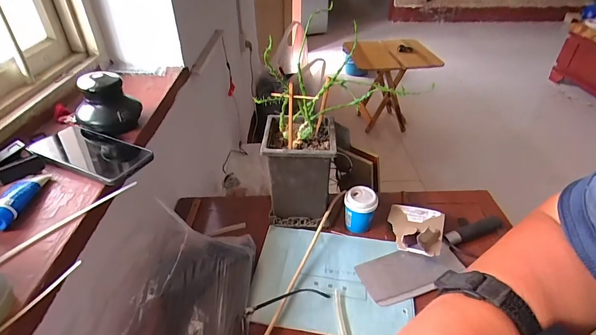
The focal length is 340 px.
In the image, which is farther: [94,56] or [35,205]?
[94,56]

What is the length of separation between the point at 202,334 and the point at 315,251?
9.03 inches

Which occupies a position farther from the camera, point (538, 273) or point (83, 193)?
point (83, 193)

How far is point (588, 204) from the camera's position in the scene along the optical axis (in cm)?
25.0

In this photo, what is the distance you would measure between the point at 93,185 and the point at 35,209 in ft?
0.216

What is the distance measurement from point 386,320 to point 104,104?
52.9 centimetres

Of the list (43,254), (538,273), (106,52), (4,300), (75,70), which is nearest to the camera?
(538,273)

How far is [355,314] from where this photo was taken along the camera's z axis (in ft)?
1.682

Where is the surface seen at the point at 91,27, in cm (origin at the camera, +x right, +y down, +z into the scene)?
(-42.6, -28.8, 70.6)

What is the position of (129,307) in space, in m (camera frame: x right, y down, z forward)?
(-0.215, 0.179, 0.438)

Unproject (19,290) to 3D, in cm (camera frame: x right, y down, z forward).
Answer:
(-26.7, 11.8, 32.9)

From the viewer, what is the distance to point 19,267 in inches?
13.72

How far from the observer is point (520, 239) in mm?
275

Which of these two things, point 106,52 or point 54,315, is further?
point 106,52

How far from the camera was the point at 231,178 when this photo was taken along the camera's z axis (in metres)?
1.071

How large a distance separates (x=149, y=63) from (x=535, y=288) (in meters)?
1.071

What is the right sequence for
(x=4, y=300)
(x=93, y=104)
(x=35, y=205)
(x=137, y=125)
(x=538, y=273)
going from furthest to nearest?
(x=137, y=125) > (x=93, y=104) > (x=35, y=205) > (x=4, y=300) > (x=538, y=273)

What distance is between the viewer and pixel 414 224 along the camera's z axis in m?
0.619

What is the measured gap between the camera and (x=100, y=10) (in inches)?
28.18

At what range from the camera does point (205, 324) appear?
476mm

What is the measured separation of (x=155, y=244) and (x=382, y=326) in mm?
358

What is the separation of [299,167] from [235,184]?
0.535 m

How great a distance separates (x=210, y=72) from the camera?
128.2cm
